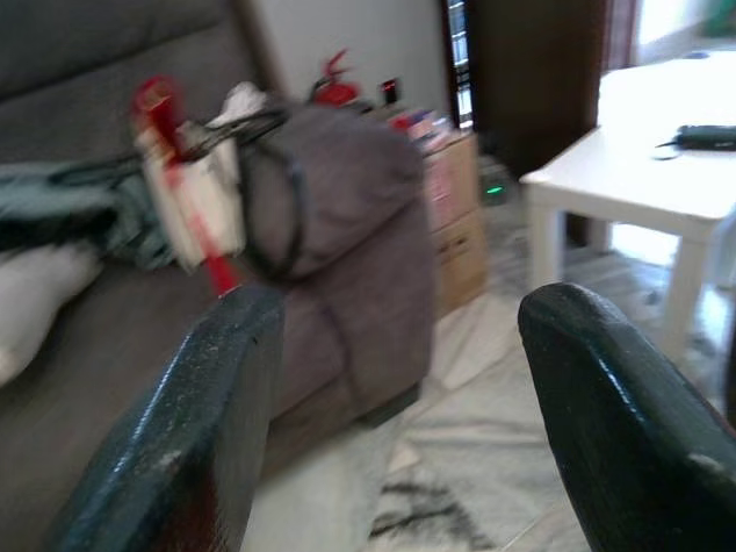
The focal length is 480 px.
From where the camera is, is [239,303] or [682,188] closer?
[239,303]

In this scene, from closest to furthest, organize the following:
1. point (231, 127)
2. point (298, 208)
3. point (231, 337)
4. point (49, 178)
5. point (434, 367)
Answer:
point (231, 337)
point (298, 208)
point (49, 178)
point (231, 127)
point (434, 367)

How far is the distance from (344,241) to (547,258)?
1.804ft

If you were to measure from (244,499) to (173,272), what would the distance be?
2.410 ft

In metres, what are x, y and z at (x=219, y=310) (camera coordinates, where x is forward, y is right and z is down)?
(0.082, -0.026, 0.006)

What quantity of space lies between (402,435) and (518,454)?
222 mm

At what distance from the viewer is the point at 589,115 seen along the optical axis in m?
1.070

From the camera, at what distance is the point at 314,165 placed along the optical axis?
675 millimetres

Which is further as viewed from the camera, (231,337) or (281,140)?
(281,140)

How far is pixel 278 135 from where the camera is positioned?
792 millimetres

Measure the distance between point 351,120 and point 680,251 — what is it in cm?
60.1

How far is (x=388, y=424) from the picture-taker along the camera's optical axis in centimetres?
95.9

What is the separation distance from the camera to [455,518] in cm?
79.5

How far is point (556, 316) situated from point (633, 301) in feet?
3.754

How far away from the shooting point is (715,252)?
0.775m

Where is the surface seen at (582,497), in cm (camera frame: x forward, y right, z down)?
(7.6, 3.5, 3.6)

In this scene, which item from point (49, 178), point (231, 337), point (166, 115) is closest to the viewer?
point (231, 337)

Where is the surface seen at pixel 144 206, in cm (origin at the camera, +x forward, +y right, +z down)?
(77.1, -36.8, -11.5)

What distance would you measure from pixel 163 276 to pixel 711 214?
87.6cm

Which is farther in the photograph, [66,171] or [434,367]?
[434,367]

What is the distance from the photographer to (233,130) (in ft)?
2.809

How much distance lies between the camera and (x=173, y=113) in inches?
20.25

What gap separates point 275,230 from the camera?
0.672 m
